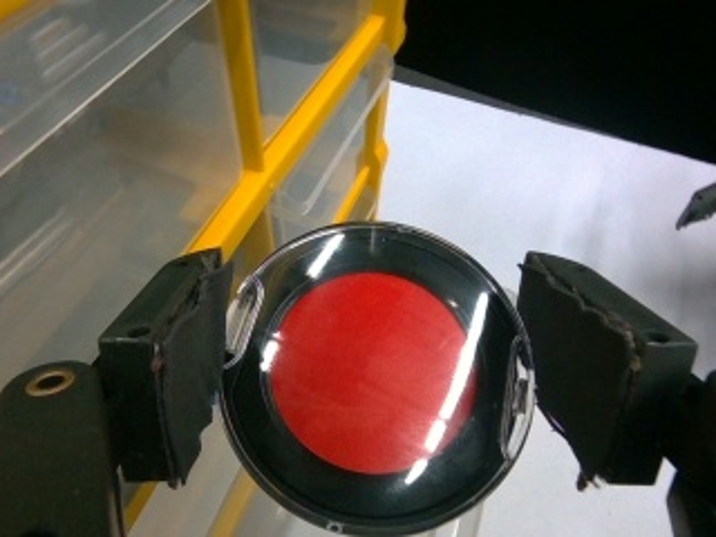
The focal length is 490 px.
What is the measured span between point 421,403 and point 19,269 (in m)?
0.082

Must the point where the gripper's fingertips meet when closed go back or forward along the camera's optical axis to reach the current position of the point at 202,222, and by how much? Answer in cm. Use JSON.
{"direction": "forward", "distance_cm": 3.3}

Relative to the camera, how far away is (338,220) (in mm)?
283

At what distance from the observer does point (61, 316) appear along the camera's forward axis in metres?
0.107

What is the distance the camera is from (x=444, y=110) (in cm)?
54.7

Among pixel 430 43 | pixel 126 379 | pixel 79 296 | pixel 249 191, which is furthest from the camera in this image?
pixel 430 43

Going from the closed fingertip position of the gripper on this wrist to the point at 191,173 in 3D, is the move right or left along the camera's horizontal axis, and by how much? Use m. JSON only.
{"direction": "left", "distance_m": 0.049}

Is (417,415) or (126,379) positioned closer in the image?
(126,379)

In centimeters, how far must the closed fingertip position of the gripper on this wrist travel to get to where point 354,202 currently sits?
19.5

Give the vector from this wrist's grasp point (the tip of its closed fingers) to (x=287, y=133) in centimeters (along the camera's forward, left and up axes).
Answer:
(6.6, 2.9, 5.8)

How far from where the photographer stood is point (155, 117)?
113 millimetres

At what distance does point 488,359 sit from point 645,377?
2.7 cm

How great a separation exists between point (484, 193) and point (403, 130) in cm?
11.5

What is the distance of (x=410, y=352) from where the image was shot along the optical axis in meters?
0.087

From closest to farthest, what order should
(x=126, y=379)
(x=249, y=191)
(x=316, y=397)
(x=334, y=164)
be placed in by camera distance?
(x=126, y=379) → (x=316, y=397) → (x=249, y=191) → (x=334, y=164)

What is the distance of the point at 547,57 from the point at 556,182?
23.6 centimetres

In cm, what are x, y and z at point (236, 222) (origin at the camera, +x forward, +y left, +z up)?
(15.4, 3.9, 1.5)

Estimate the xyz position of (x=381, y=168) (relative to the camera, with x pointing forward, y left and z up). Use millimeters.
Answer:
(314, -14, 64)

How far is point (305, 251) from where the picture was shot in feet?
0.310

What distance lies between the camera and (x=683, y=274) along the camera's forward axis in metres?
0.431

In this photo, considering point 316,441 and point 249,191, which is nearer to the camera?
point 316,441

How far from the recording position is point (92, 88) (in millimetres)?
94

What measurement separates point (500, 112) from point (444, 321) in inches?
20.24

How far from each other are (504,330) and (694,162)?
0.545 m

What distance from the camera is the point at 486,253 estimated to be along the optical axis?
0.429m

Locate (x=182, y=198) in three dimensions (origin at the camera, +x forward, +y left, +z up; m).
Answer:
(0.135, 0.050, 0.020)

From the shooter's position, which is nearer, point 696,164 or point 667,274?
point 667,274
